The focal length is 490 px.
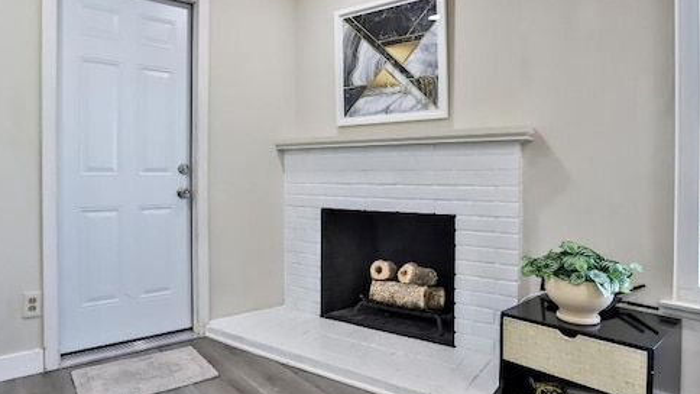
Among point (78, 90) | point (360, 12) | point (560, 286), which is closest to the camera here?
point (560, 286)

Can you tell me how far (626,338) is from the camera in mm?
1834

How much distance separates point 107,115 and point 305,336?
5.46 ft

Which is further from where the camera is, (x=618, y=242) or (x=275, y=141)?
(x=275, y=141)

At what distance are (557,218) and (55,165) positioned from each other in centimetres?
247

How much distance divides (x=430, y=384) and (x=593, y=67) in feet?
5.20

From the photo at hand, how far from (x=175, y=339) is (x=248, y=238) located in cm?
76

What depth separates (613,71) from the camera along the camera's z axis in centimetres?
222

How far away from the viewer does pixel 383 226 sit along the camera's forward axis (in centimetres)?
336

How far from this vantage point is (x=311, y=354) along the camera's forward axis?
2.57 m

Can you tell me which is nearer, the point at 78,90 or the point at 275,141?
the point at 78,90

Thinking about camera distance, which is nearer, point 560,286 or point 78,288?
point 560,286

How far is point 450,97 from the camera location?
2.73 metres

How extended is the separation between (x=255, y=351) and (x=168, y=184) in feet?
3.59

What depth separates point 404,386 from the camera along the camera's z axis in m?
2.21

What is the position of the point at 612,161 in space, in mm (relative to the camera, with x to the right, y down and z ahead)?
(1139, -156, 2242)

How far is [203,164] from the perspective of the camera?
9.73 feet

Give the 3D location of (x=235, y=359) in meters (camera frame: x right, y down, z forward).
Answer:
(-0.62, 0.87, 2.62)

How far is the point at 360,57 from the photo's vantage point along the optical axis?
3.05 metres

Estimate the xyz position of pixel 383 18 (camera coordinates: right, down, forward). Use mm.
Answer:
(198, -1063, 2937)

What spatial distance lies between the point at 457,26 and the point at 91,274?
2.40m

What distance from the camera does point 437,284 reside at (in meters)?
3.11

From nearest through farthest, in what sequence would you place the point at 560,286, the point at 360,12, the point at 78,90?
the point at 560,286 → the point at 78,90 → the point at 360,12
